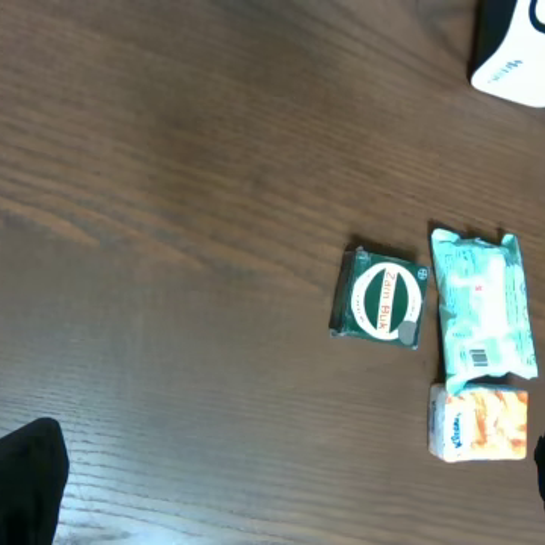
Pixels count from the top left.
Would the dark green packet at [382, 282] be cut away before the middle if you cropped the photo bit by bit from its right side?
yes
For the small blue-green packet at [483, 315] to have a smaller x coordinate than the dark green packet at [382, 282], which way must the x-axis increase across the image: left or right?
left
